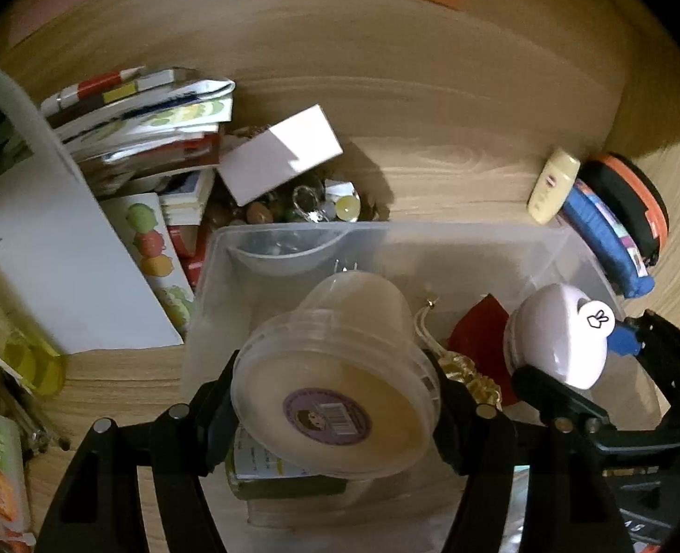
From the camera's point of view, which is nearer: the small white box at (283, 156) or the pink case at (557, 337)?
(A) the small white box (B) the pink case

(B) the pink case

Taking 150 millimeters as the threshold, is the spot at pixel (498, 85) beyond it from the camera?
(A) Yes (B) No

(A) Yes

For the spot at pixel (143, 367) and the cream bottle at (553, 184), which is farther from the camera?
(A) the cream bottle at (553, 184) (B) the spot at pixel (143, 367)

(A) the cream bottle at (553, 184)

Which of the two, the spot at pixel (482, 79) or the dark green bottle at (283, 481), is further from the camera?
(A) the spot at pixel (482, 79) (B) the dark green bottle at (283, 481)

(A) the spot at pixel (482, 79)

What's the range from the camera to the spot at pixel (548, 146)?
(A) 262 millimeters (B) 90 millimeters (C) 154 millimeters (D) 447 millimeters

(A) 262 millimeters

